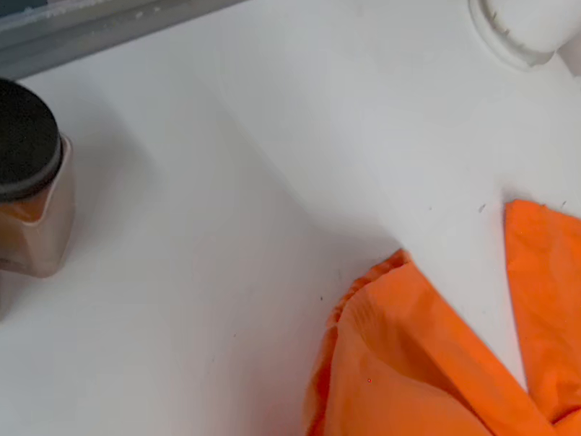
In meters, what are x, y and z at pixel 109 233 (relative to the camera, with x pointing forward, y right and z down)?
(0.307, -0.102, 0.010)

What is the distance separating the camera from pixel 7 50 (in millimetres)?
372

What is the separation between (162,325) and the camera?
0.296 metres

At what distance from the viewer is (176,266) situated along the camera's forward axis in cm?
31.2

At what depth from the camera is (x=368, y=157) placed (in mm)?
392

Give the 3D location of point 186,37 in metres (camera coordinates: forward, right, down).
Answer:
(0.371, -0.068, -0.116)

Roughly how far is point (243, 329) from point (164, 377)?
53 mm

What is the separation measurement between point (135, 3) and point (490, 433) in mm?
407

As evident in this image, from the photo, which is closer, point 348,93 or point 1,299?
point 1,299

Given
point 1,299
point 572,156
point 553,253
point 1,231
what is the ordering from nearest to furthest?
point 1,231 → point 1,299 → point 553,253 → point 572,156

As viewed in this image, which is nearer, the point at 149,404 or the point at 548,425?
the point at 149,404

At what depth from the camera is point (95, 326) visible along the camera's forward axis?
0.936ft

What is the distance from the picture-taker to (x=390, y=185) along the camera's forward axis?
39.1cm

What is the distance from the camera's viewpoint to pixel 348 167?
382mm

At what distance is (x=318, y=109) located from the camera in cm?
39.1

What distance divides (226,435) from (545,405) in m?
0.258

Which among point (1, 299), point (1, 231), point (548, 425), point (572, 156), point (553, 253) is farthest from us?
point (572, 156)

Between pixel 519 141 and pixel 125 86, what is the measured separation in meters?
0.357

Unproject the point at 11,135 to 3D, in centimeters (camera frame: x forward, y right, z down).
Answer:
(20.4, -10.1, -2.7)

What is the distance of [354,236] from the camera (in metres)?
0.362

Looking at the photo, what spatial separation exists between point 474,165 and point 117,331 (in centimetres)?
32.1

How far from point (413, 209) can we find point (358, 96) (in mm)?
100

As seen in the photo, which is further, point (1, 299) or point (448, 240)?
point (448, 240)
